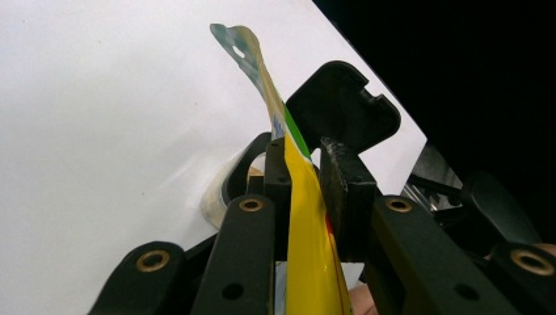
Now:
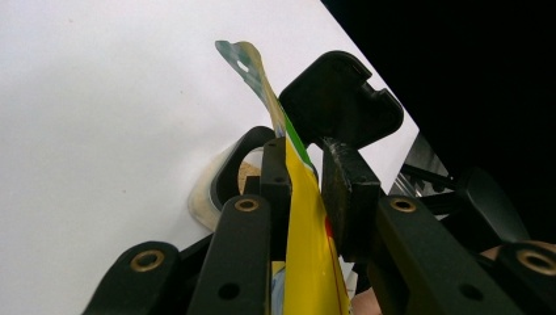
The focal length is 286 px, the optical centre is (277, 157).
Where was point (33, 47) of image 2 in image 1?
[67, 66]
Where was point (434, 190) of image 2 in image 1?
[450, 204]
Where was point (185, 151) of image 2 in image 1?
[199, 158]
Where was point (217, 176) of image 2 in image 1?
[227, 180]
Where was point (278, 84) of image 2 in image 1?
[286, 96]
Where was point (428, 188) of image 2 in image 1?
[443, 201]
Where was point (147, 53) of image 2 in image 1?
[165, 68]
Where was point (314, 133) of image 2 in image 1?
[318, 138]
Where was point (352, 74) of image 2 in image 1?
[350, 81]
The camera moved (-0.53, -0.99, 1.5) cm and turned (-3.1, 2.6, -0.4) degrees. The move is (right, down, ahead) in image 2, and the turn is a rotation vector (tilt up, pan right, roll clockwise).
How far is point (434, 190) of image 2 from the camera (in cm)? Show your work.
Match in image 1: (450, 204)
Lens distortion: small
Without the rotation = (450, 204) rotated by (3.1, -2.6, 0.4) degrees = (431, 188)
Shift in x = 431 − 434 = -3 px, too small to triangulate
Depth ≈ 156.7 cm
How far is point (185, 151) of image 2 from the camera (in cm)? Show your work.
Match in image 1: (199, 158)
Lens distortion: small
Without the rotation = (199, 158) rotated by (3.1, -2.6, 0.4) degrees = (185, 142)
Shift in y = 142 − 151 = -9 px, too small to triangulate
Depth ≈ 26.9 cm
